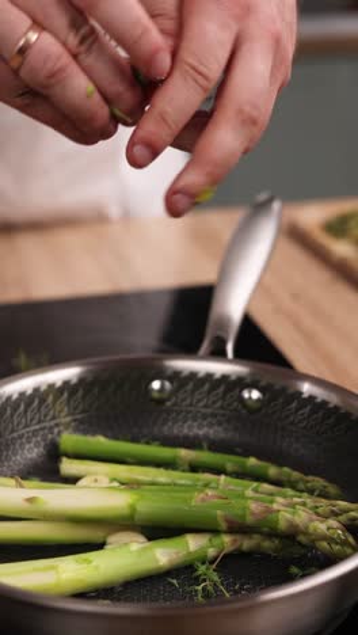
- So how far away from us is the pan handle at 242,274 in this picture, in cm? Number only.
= 88.2
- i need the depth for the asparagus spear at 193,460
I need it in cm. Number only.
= 73.3
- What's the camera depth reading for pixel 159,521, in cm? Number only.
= 66.0
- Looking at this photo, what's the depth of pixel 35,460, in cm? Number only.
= 74.9
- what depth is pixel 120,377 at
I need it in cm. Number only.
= 78.0
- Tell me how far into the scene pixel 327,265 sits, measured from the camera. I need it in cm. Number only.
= 104.1
